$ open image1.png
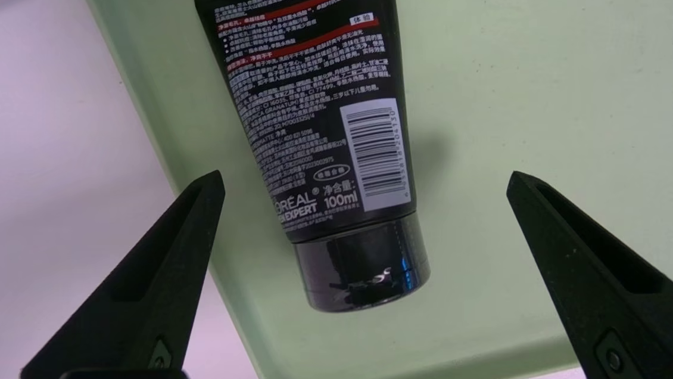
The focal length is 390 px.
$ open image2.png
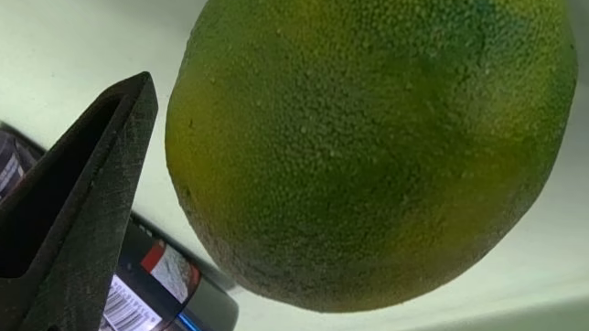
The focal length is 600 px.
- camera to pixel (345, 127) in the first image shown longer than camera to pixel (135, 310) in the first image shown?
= yes
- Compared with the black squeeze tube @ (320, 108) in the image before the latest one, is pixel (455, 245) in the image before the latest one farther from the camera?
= yes
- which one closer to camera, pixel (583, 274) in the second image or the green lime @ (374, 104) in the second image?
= green lime @ (374, 104) in the second image
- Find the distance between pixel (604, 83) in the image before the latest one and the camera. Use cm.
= 15.0
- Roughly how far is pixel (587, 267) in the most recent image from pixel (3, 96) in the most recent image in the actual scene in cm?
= 20.7
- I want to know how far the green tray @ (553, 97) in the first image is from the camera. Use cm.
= 15.3
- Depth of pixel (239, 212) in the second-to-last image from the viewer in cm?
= 17.5
